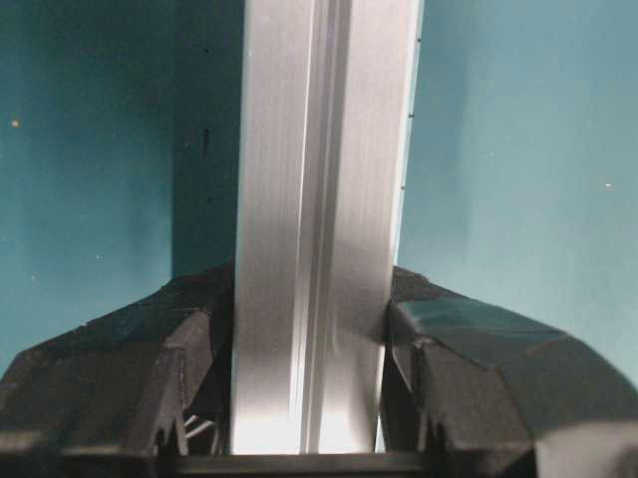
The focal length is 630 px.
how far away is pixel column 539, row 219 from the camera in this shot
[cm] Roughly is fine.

16 centimeters

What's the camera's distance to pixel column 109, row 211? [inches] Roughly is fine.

6 inches

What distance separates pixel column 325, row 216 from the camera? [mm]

114 millimeters

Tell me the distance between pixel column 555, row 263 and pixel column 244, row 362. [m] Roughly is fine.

0.09 meters

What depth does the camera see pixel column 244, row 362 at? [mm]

119 millimeters

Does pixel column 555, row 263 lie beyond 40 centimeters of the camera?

nope

